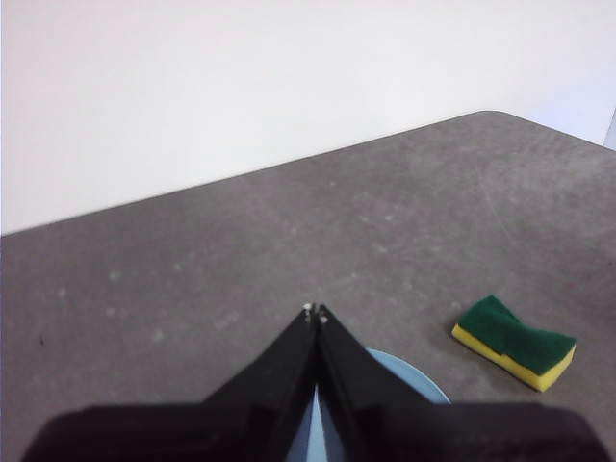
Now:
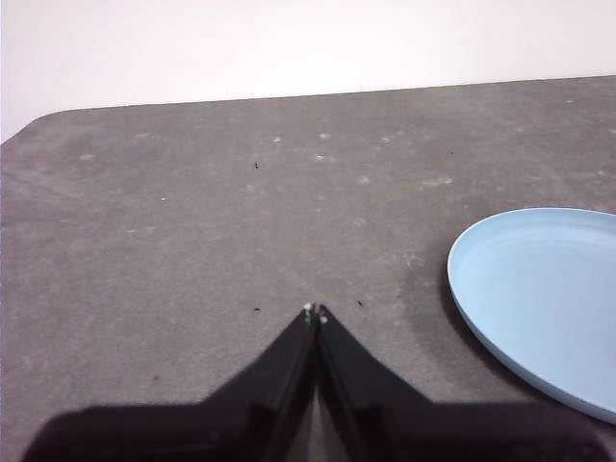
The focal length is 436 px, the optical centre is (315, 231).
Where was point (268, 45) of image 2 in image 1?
[33, 180]
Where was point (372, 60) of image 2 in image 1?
[154, 172]
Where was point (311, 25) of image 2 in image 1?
[78, 153]
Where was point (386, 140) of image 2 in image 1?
[177, 271]
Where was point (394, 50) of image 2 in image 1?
[173, 160]
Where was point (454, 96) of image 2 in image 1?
[238, 194]
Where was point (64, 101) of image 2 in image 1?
out of view
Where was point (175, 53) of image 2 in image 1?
out of view
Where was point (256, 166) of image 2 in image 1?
[41, 344]
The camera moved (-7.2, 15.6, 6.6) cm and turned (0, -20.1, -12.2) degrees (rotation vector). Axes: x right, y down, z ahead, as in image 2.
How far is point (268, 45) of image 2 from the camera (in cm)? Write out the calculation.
In image 1: (33, 180)
Lens distortion: small
Without the rotation = (33, 180) rotated by (0, 20.1, 12.2) degrees = (229, 151)
Disparity in y = 151 - 45 = 106 px
Pixels from centre = 151 - 231 = -80 px
Depth = (focal length * move down - pixels from centre * move ahead) / disparity = (436 * 15.6 - (-80) * 6.6) / 106 = (6801.6 - (-528)) / 106 = 7329.6 / 106 = 69.1 cm
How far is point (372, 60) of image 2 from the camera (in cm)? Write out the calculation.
In image 1: (154, 172)
Lens distortion: small
Without the rotation = (154, 172) rotated by (0, 20.1, 12.2) degrees = (328, 160)
Disparity in y = 160 - 60 = 100 px
Pixels from centre = 160 - 231 = -71 px
Depth = (focal length * move down - pixels from centre * move ahead) / disparity = (436 * 15.6 - (-71) * 6.6) / 100 = (6801.6 - (-468.6)) / 100 = 7270.2 / 100 = 72.7 cm
